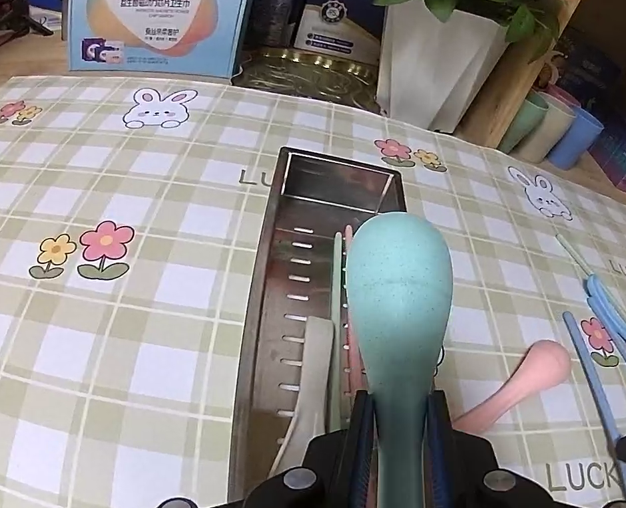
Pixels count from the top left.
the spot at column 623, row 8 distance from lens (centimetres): 56
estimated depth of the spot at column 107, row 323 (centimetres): 22
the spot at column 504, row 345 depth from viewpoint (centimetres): 27
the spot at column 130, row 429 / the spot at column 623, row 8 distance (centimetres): 101
